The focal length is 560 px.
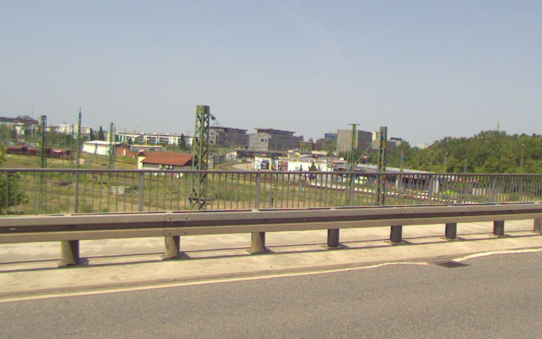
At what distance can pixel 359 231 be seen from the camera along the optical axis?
396 inches

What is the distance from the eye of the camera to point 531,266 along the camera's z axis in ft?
26.0

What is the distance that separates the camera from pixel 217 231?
31.2ft

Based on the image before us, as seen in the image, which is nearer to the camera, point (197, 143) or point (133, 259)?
point (133, 259)

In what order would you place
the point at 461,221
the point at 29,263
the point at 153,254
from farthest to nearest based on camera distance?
the point at 461,221 > the point at 153,254 > the point at 29,263

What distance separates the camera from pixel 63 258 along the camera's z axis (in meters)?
7.33

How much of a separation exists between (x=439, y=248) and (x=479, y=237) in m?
1.34

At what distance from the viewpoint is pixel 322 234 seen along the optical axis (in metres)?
9.58

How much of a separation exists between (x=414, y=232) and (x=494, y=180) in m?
6.05

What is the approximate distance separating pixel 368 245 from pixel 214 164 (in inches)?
141

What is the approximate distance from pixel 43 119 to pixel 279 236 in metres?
60.1

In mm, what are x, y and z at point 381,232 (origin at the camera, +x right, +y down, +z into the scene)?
(2013, 1098, 10061)

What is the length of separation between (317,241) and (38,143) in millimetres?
60414

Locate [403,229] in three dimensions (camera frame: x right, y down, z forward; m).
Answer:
(2.46, 1.08, 10.25)

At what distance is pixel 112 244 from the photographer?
824 cm

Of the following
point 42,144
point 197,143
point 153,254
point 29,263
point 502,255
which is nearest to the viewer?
point 29,263

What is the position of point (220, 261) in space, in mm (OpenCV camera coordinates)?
(-677, 1209, 7697)

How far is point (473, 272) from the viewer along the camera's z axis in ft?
24.4

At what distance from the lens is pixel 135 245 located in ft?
26.8

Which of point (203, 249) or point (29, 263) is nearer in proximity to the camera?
point (29, 263)

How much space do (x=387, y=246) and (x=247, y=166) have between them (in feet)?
11.7

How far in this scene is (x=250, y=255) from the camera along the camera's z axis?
8.01 m

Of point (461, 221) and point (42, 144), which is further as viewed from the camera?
point (42, 144)
